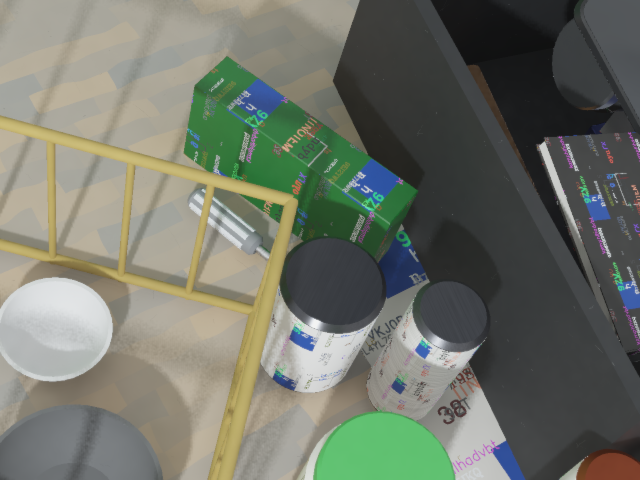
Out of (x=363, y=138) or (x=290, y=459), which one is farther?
(x=363, y=138)

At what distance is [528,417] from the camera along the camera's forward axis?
767 millimetres

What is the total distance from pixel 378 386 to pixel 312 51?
0.337 meters

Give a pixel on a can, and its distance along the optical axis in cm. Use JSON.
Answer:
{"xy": [322, 313], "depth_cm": 70.3}

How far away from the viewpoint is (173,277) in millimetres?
819

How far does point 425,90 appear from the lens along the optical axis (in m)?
0.796

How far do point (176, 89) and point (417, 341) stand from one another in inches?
13.50

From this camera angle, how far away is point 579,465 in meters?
0.664

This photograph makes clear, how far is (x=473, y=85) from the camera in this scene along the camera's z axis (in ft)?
2.461

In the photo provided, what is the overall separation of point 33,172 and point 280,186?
195mm

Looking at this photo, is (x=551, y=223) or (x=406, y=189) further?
(x=406, y=189)

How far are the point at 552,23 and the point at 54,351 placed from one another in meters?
0.535

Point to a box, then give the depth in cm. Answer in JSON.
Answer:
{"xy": [293, 160], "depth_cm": 79.1}

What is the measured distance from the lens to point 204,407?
2.529 feet

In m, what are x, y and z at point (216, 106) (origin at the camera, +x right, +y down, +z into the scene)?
(-0.077, -0.100, 0.803)

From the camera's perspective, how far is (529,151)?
3.116 feet

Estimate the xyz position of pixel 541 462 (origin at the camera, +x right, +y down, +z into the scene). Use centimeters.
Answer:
(15.8, 15.8, 76.4)

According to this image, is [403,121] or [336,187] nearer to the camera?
[336,187]

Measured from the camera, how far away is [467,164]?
2.505ft
